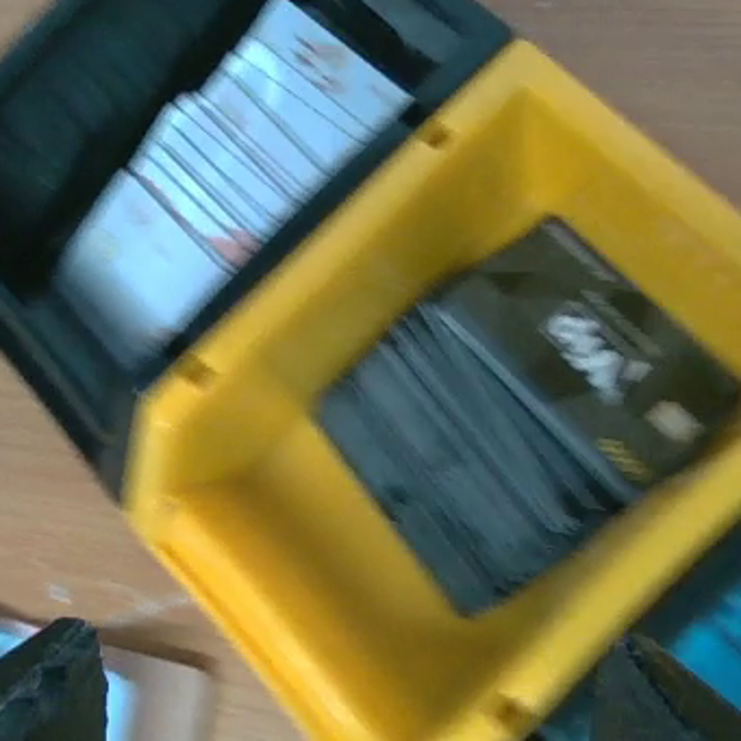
Wider than 6.5cm? I mean the top dark grey VIP card.
Nope.
how far away is the top dark grey VIP card from the camera in this shot
Use centimetres.
Roughly 25.4cm.
What size is the top dark grey VIP card along its longest edge in centimetres?
Roughly 8.5cm.
